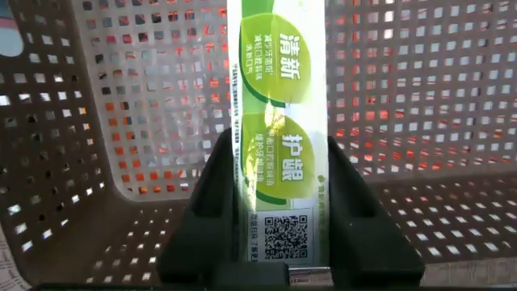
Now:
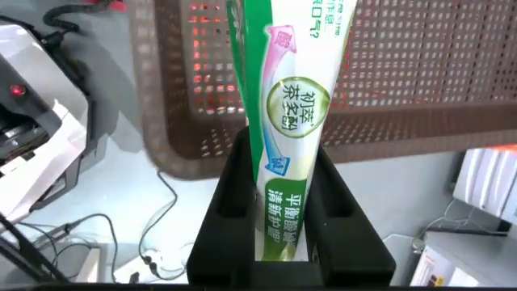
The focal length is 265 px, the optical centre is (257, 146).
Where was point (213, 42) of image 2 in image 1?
[147, 142]
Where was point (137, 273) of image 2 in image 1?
out of view
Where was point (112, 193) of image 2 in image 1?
hidden
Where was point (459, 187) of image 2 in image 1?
out of view
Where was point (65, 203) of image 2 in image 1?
hidden
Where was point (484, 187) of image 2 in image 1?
out of view
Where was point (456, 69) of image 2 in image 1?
out of view
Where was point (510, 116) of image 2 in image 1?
out of view
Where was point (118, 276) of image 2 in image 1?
out of view
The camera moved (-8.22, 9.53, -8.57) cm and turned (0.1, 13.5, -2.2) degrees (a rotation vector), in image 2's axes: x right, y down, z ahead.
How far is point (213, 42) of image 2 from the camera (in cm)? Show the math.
In image 1: (147, 142)
Lens distortion: small
Without the rotation = (147, 142) rotated by (-0.1, -13.5, 2.2) degrees = (64, 136)
Parallax in x = 64 - 213 = -149 px
Pixels from centre = 64 - 257 = -193 px
Depth = (focal length × move right - pixels from centre × move ahead) / parallax = (265 × (-8.22) - (-193) × (-8.57)) / (-149) = (-2178.3 - 1654.01) / (-149) = -3832.31 / (-149) = 25.7 cm
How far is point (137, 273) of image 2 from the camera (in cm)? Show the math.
In image 1: out of view, so can't triangulate
Depth ≈ 112.5 cm
